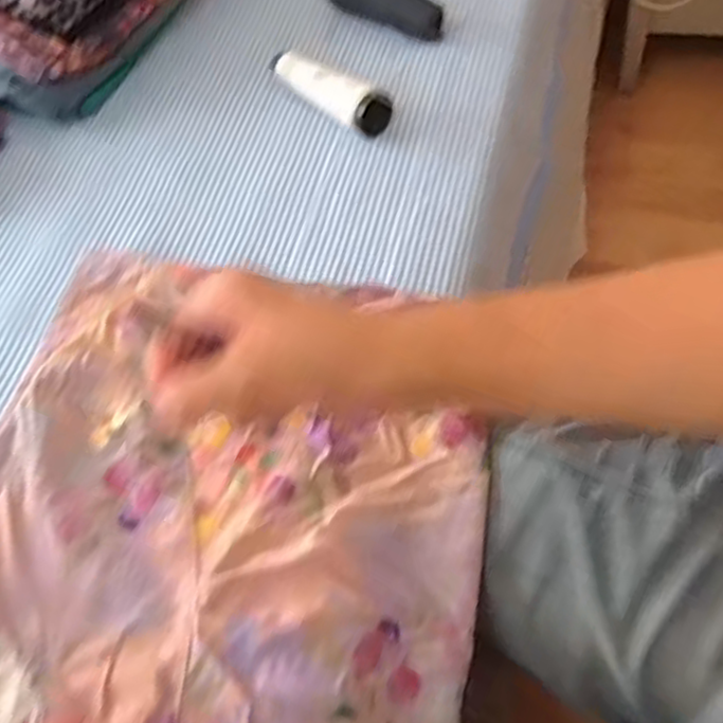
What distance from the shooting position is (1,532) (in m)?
0.450

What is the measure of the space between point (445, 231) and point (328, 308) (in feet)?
0.730

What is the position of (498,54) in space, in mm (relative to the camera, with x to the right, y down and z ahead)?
(116, -259, 610)

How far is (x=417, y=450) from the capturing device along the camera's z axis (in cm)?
44.3

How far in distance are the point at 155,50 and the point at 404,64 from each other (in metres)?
0.213

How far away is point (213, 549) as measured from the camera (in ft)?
1.425

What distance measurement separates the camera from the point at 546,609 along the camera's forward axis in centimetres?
42.7

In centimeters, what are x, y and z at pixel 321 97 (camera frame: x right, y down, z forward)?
(-3.1, -20.7, 57.5)

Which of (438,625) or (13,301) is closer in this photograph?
(438,625)

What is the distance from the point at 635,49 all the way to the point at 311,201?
85.9 centimetres

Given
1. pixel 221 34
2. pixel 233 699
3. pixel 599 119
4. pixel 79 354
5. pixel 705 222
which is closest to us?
pixel 233 699

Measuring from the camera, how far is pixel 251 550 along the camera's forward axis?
424mm

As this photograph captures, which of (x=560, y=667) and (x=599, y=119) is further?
(x=599, y=119)

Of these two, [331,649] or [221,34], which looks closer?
[331,649]

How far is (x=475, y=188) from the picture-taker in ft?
1.810

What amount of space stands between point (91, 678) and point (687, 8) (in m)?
1.116

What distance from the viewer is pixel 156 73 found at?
2.015 feet

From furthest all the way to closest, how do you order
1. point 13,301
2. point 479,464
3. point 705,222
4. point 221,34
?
1. point 705,222
2. point 221,34
3. point 13,301
4. point 479,464

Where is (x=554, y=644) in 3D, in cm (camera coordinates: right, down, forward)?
(10.8, 15.5, 43.9)

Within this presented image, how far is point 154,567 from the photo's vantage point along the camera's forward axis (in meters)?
0.435

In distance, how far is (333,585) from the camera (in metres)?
0.420

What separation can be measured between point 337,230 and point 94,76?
0.244 metres

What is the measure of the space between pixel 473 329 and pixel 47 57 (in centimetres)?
41.8
